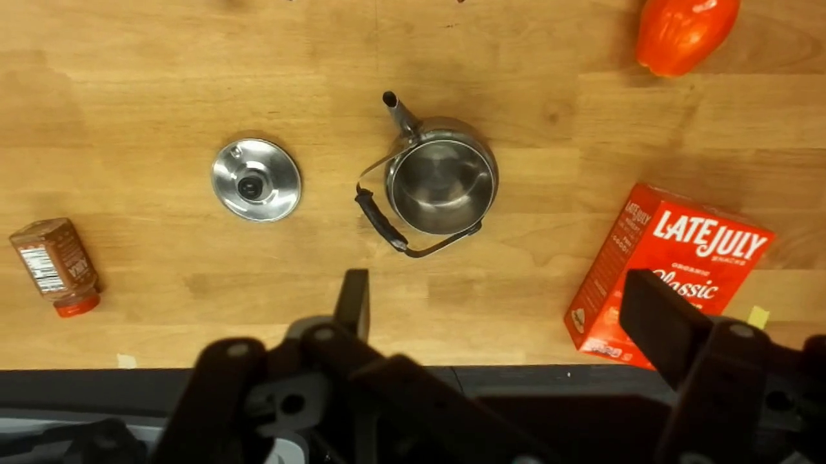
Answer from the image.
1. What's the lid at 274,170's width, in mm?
95 mm
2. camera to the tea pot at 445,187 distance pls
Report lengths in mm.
524 mm
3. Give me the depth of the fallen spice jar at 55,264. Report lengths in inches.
20.2 in
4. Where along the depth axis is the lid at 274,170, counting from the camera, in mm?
502 mm
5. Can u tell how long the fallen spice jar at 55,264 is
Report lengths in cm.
11.3 cm
